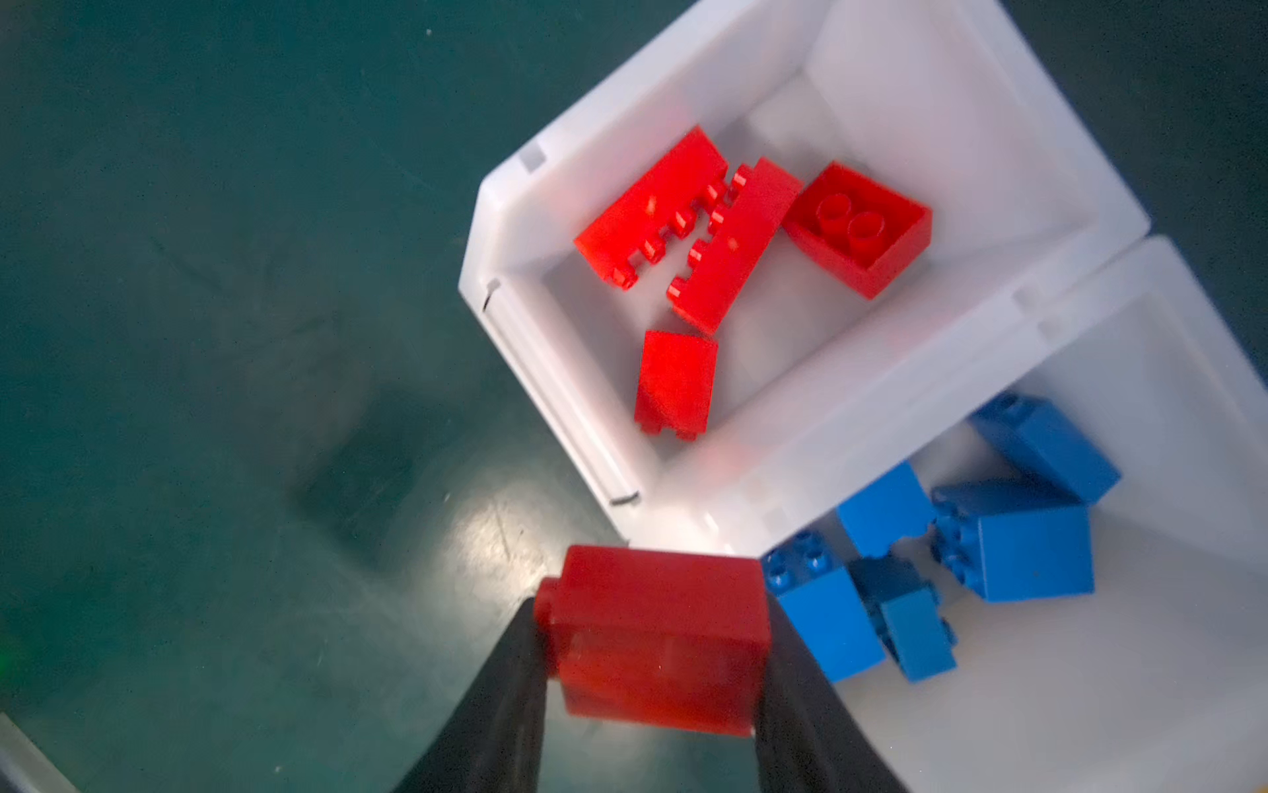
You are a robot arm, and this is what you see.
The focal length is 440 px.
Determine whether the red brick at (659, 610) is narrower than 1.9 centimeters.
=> Nope.
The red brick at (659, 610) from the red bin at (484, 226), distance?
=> 12.3 centimeters.
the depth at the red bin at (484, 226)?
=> 14.8 centimeters.
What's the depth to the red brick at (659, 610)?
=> 7.8 centimeters.
